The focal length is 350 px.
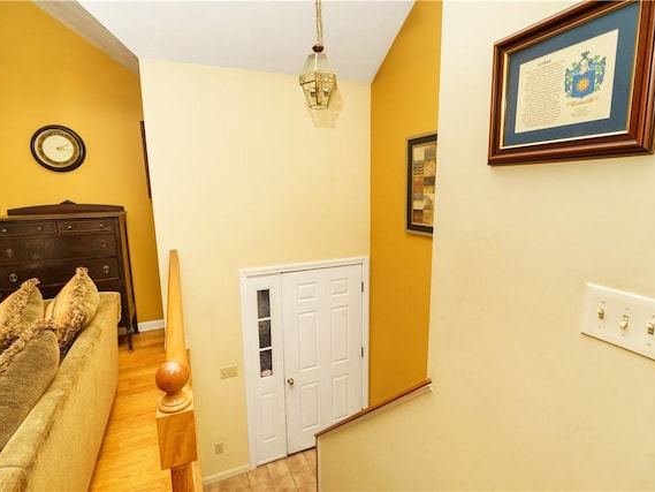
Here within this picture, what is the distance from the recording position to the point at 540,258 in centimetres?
90

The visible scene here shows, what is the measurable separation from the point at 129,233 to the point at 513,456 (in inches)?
146

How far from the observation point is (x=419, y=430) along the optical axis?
4.59ft

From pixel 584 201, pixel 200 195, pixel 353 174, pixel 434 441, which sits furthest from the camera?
pixel 353 174

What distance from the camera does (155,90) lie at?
8.79ft

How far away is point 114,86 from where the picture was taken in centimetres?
336

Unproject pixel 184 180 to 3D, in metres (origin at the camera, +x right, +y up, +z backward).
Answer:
(-1.17, 0.54, -2.85)

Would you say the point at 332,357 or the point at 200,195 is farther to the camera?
the point at 332,357

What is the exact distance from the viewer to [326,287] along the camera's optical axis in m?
3.56

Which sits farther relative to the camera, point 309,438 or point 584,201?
point 309,438

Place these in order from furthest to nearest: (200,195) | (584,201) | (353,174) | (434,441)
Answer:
(353,174) > (200,195) > (434,441) > (584,201)

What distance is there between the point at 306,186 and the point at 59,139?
2.36 m

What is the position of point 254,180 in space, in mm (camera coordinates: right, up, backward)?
(-644, 582, -3090)

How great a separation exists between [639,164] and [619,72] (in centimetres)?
19

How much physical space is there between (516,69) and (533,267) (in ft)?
1.69

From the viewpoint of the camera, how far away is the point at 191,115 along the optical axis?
281 centimetres

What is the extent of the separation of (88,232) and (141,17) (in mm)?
1583

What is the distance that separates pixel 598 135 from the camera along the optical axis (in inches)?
29.6

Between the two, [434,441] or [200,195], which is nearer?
[434,441]

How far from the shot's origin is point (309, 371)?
3632mm

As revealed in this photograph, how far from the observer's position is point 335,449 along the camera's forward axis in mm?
2119

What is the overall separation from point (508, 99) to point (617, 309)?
57 cm

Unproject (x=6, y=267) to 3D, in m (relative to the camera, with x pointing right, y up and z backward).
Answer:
(-2.39, -0.16, -2.56)
